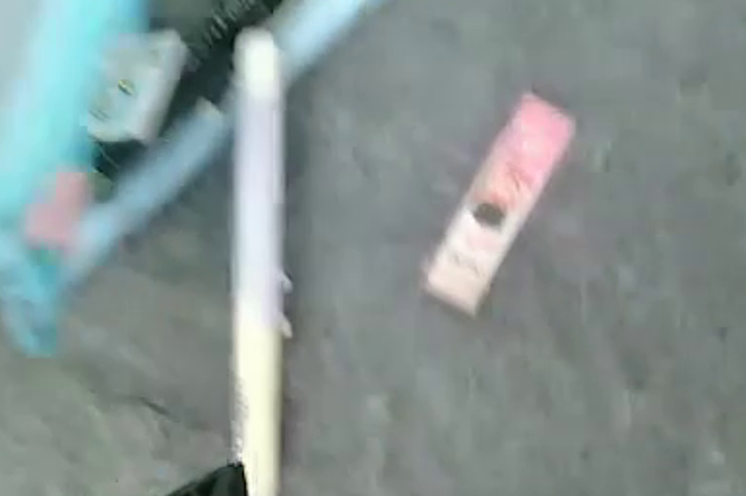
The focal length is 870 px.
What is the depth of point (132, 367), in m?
0.254
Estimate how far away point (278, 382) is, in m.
0.253
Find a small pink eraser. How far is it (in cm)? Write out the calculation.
Position in the image: (500, 206)
Endpoints: (444, 301), (552, 105)
Size in pixels = √((552 − 444)² + (301 − 105)²) = 224 px
Actual size ≈ 6.2 cm
Distance = focal length × actual size / size in pixels = 870 × 6.2 / 224 = 24.1 cm
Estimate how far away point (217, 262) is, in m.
0.253
